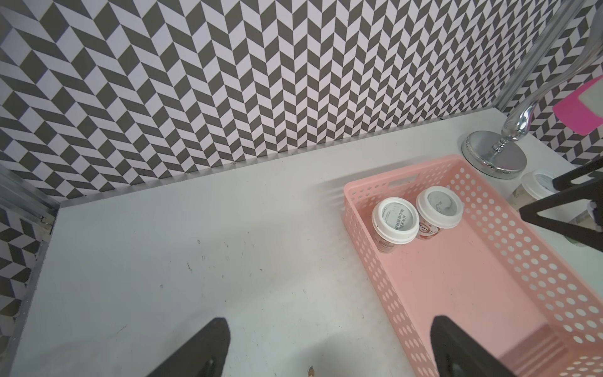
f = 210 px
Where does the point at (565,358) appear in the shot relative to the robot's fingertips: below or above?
The point at (565,358) appears below the robot's fingertips in the shot.
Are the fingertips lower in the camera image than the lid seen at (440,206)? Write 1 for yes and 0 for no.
1.
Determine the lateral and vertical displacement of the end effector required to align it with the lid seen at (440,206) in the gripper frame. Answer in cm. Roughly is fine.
The in-plane displacement from the gripper axis to the lid seen at (440,206) amounts to 21 cm to the right and 8 cm down.
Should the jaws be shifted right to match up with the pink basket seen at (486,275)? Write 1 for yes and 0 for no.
1
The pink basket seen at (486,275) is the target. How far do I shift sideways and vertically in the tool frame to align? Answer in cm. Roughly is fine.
The alignment correction needed for the pink basket seen at (486,275) in the gripper frame is 29 cm to the right and 19 cm down.
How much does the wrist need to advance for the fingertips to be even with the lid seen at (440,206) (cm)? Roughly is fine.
Looks like 25 cm.
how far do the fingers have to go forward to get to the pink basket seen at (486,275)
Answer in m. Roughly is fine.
Looks like 0.21 m.
